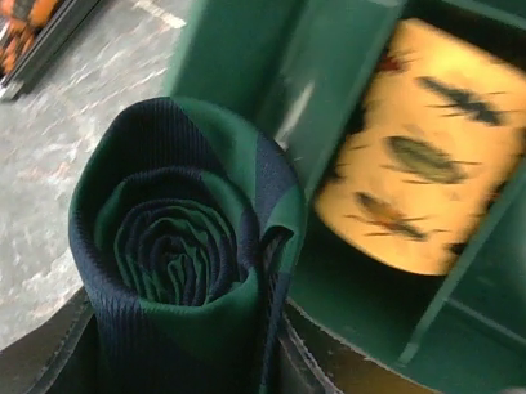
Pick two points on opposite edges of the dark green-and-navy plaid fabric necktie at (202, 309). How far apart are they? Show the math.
Actual size ≈ 3.8 cm
Opposite edges: (90, 296), (280, 319)
Apparent size = √((280 - 90)² + (319 - 296)²) = 191 px
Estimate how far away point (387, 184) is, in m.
0.182
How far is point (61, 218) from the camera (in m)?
0.362
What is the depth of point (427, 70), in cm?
17.1
